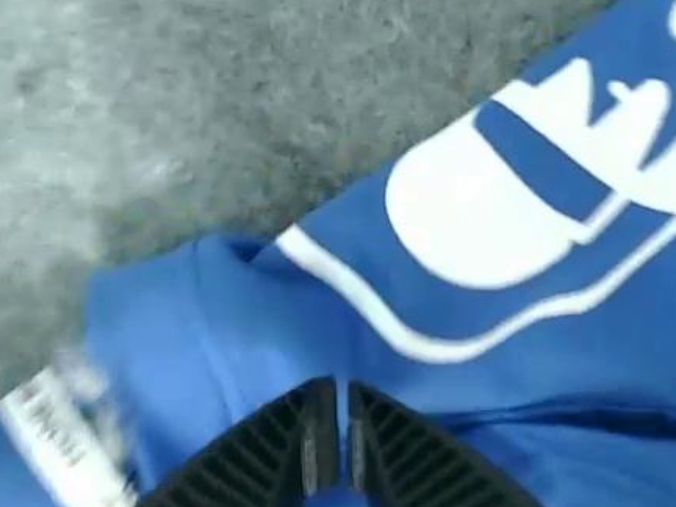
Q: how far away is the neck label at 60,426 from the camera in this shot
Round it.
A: ~13 centimetres.
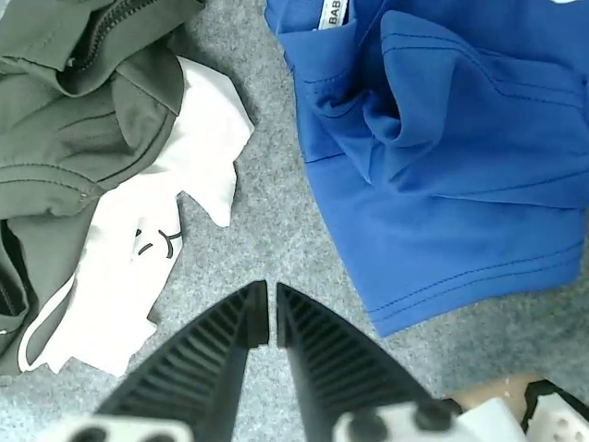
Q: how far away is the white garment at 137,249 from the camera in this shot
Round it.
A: ~23 centimetres.
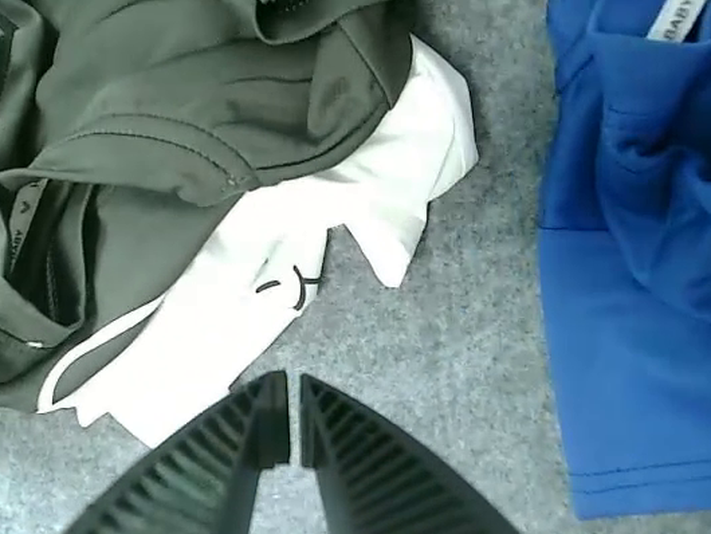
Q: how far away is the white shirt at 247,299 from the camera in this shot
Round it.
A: ~22 centimetres.
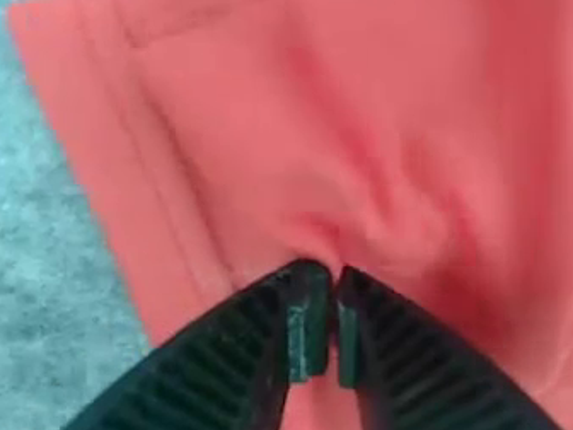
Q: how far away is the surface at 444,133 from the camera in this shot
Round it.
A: ~12 centimetres.
